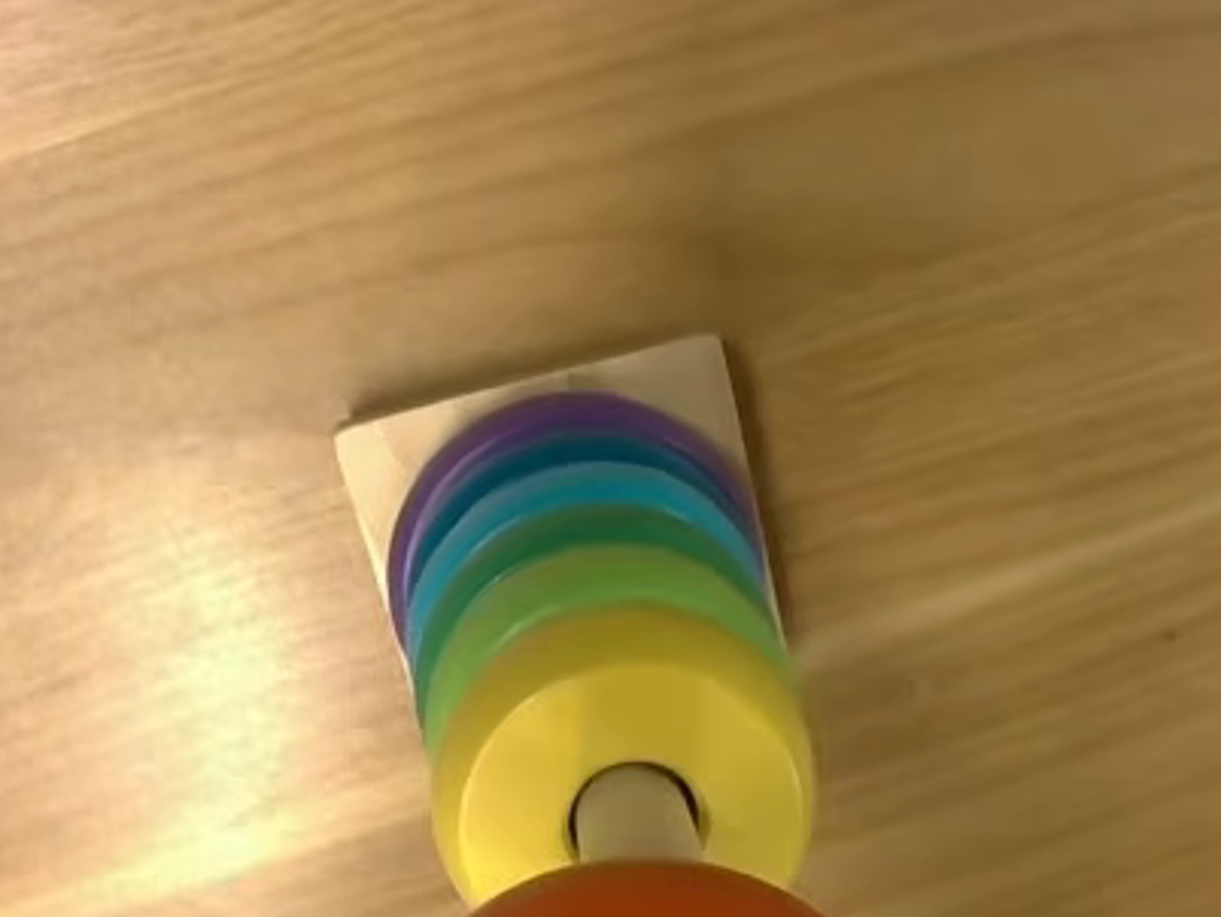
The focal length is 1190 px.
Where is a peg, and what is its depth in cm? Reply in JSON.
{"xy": [639, 818], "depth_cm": 13.6}
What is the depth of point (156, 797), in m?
0.28
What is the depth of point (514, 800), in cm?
14.4
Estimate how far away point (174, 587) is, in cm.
27.1
